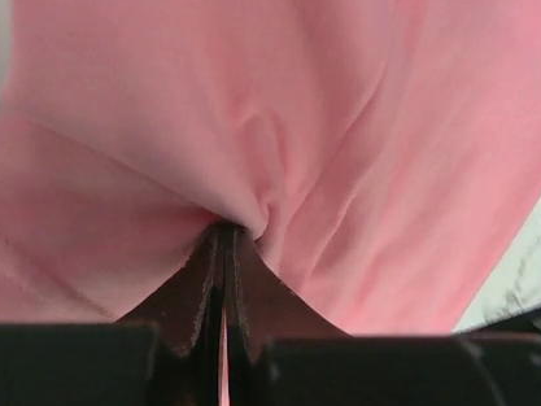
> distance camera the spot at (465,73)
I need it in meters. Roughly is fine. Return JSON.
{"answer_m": 0.16}
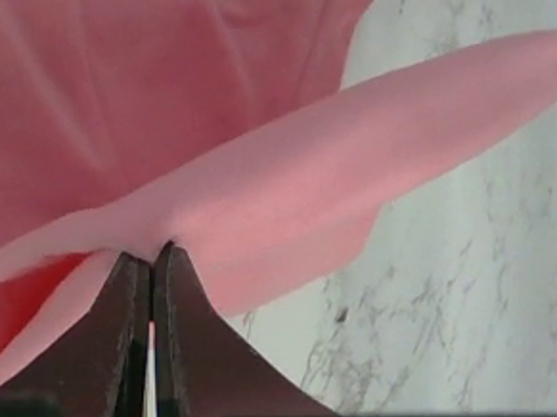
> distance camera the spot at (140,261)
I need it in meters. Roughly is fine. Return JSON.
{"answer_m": 0.13}
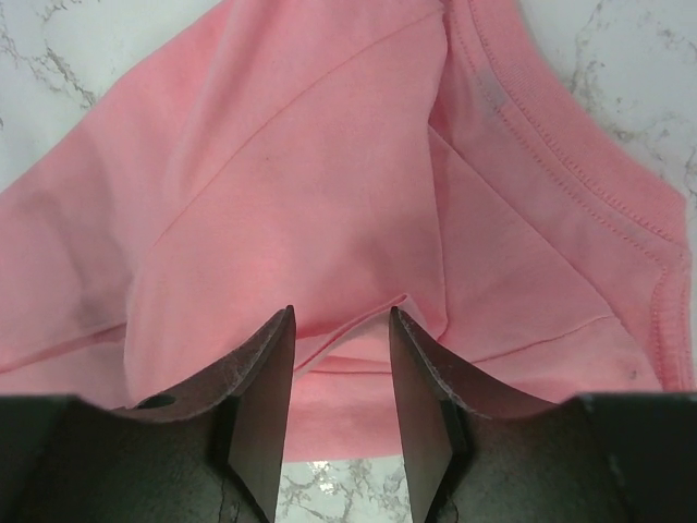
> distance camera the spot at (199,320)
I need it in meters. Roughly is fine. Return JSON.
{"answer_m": 0.22}
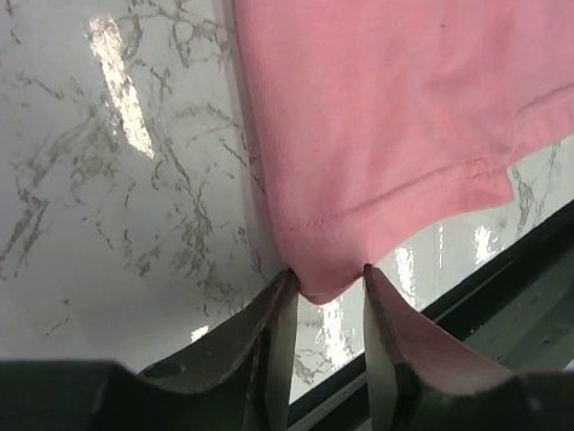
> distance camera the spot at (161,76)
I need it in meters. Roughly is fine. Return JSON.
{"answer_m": 0.11}
